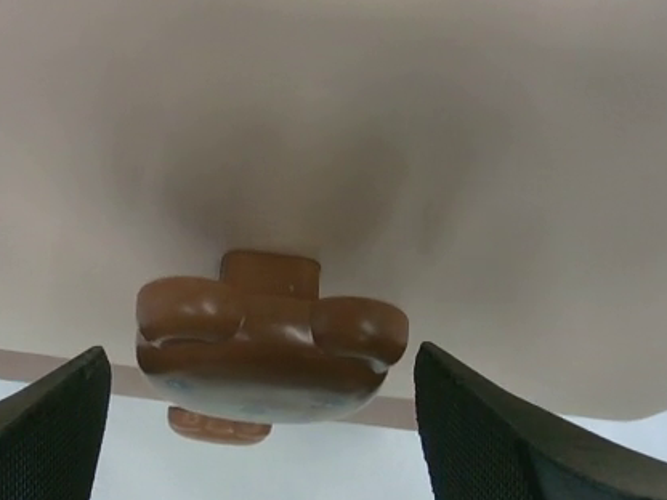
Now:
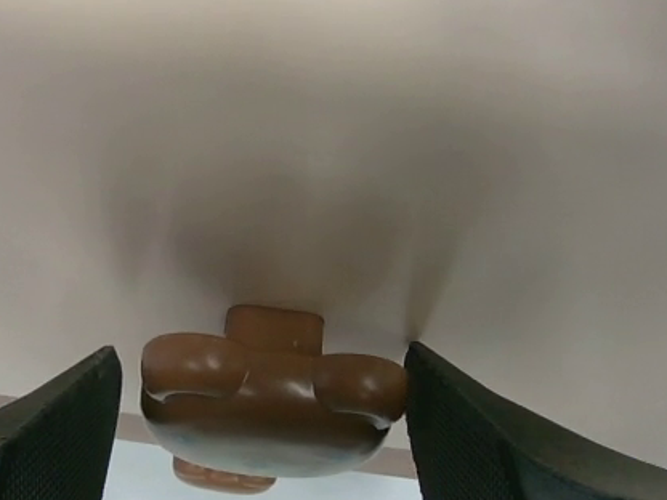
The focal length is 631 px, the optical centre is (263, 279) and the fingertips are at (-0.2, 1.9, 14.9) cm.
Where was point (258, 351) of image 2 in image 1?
[255, 294]
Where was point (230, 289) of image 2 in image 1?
[224, 234]
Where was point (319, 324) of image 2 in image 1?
[316, 269]
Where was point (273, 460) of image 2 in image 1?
[269, 406]
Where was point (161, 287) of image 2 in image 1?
[153, 234]
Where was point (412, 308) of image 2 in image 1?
[408, 255]
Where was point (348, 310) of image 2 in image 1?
[344, 255]
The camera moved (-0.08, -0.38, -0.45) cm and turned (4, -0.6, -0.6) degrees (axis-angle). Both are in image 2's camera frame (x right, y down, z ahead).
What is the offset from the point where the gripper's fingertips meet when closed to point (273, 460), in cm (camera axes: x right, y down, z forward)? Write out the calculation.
Same point in image 1: (269, 406)
Lens distortion: small
Corrected for the turn = (269, 406) rotated by (-4, 0.6, 0.6) degrees = (274, 453)
Shift in y = 453 - 460 = -7 px, too small to triangulate
Estimated depth ~ 13.4 cm
Right of the camera = (x - centre x) * depth / focal length = (273 - 263) * 13.4 / 631 = 0.2 cm
Down from the camera = (y - centre y) * depth / focal length = (460 - 279) * 13.4 / 631 = 3.8 cm
Offset = (right, down, depth) - fingertips = (0.2, 3.8, 13.4) - (-0.2, 1.9, 14.9) = (0.4, 1.9, -1.5) cm
Is that point where the fingertips would close? maybe
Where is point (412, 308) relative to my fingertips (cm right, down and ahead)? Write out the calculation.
Same point in image 1: (408, 255)
Lens distortion: small
Corrected for the turn = (408, 255) rotated by (-4, 0.6, 0.6) degrees = (415, 301)
Shift in y = 301 - 308 = -7 px, too small to triangulate
Estimated depth ~ 13.2 cm
Right of the camera = (x - centre x) * depth / focal length = (412 - 263) * 13.2 / 631 = 3.1 cm
Down from the camera = (y - centre y) * depth / focal length = (308 - 279) * 13.2 / 631 = 0.6 cm
Offset = (right, down, depth) - fingertips = (3.1, 0.6, 13.2) - (-0.2, 1.9, 14.9) = (3.3, -1.3, -1.7) cm
Is that point where the fingertips would close? no
